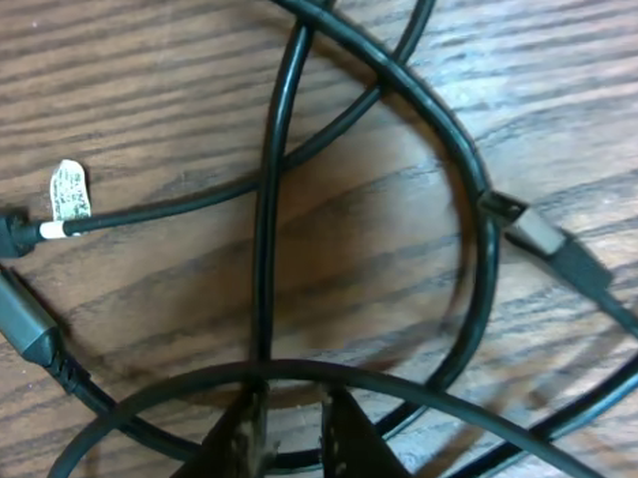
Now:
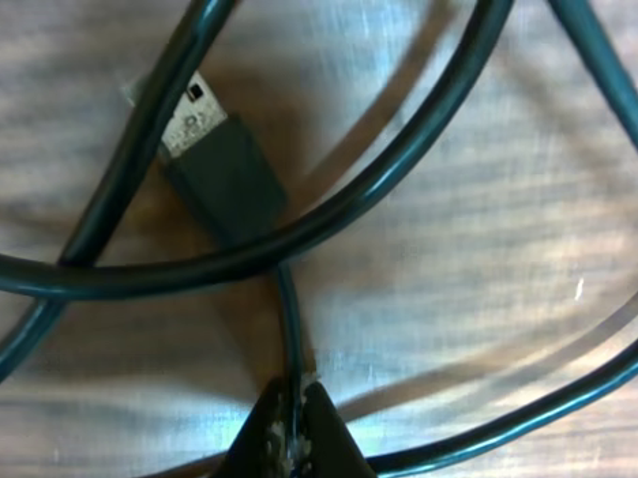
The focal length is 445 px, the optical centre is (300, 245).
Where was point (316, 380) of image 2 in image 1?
on the gripper
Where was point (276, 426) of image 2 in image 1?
on the gripper
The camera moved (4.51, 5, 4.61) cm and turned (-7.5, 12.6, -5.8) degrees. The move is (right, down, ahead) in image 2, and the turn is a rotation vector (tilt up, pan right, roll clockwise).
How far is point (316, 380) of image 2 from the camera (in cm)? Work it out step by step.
In image 1: it moves with the camera, so can't triangulate
Depth ~ 9.2 cm
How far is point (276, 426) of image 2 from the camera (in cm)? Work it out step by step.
In image 1: it moves with the camera, so can't triangulate
Depth ~ 7.1 cm
